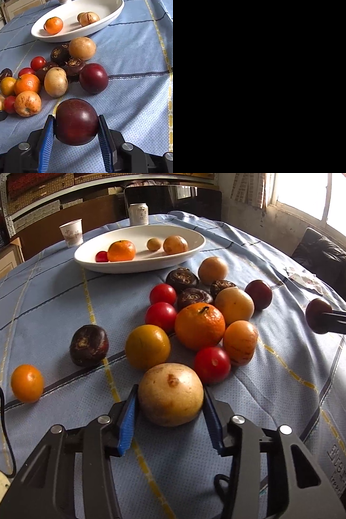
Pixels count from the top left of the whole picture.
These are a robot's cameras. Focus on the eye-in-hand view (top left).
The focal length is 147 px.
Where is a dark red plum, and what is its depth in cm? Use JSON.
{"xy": [76, 121], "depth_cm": 10.7}
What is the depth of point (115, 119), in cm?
15.9
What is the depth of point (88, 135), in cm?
10.8
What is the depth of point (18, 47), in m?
0.415
